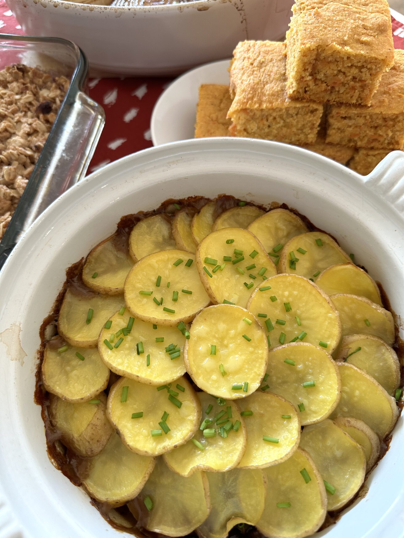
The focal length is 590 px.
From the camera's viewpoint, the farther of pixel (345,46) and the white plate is the white plate.
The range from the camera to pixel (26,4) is forty-six centimetres.
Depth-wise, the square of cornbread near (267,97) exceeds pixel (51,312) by six centimetres.
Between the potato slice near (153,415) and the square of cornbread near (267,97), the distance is twenty-three centimetres.
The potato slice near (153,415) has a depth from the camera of thirty-three centimetres.
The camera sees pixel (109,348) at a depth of thirty-four centimetres.
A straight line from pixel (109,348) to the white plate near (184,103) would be twenty-four centimetres long.
